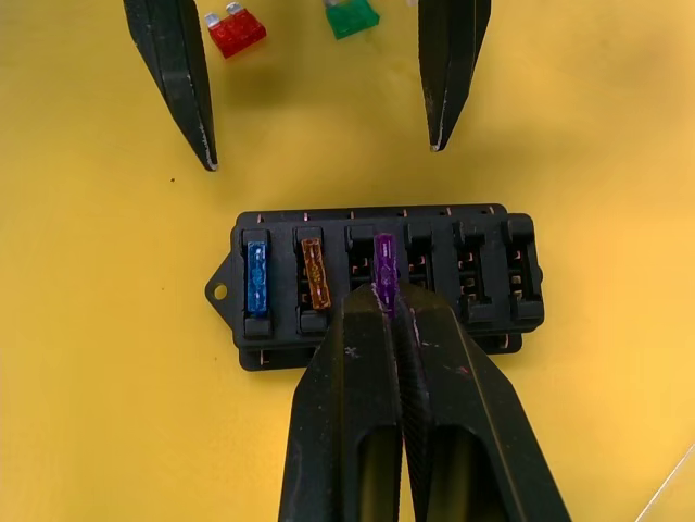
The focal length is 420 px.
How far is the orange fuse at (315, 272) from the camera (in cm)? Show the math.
Real span ≈ 2.0 cm
Edges: (309, 239), (322, 309)
Apparent span = √((322 − 309)² + (309 − 239)²) = 71 px
Depth = focal length × real span ÷ apparent span = 420 × 2.0 ÷ 71 = 11.8 cm
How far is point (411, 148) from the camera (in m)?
0.161
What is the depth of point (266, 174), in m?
0.151
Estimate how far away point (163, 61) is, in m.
0.111
